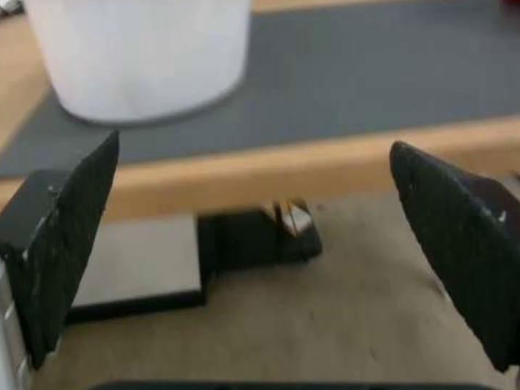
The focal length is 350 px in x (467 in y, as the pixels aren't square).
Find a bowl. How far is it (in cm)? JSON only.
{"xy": [140, 30], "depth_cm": 26.2}
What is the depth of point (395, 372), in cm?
100.4
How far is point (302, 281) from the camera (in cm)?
125.3
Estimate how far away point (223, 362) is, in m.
1.049
